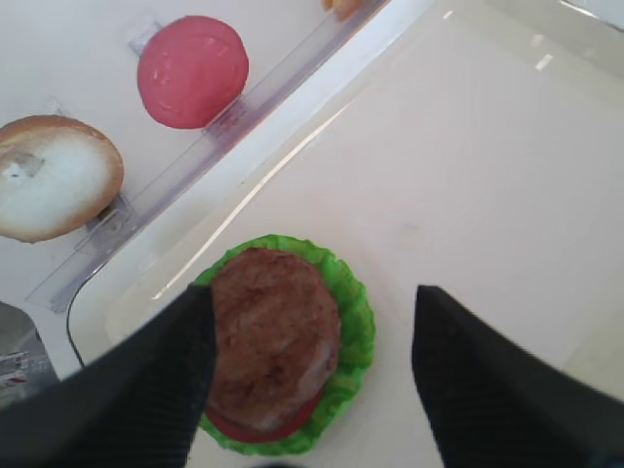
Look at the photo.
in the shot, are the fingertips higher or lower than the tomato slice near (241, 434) higher
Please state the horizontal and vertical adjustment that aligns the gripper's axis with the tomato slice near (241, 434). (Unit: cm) 3.6 centimetres left; 12.3 centimetres down
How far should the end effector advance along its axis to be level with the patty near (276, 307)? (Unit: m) approximately 0.100 metres
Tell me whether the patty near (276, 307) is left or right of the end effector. left
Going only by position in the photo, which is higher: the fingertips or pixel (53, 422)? the fingertips
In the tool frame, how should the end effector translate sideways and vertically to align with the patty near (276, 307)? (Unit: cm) 1.8 centimetres left; 6.0 centimetres down
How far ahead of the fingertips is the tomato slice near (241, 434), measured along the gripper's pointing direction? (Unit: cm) approximately 8.2 centimetres
